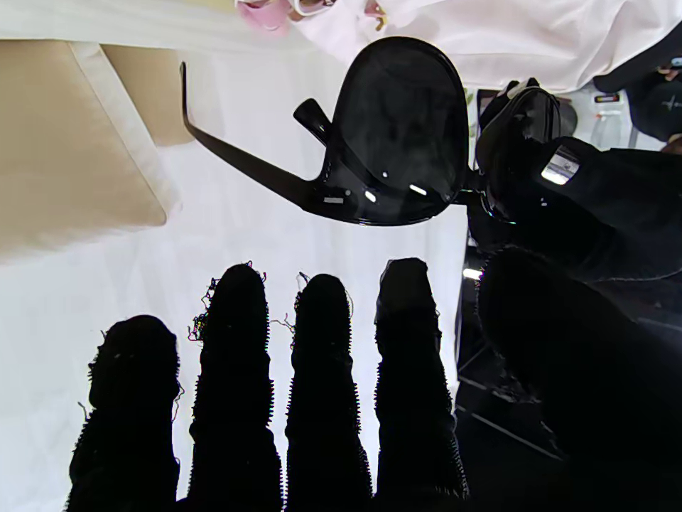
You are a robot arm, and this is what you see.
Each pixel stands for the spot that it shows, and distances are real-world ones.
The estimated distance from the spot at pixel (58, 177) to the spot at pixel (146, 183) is nine centimetres.
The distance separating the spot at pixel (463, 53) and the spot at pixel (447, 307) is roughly eighty-five centimetres.
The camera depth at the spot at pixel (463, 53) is forty-eight centimetres.
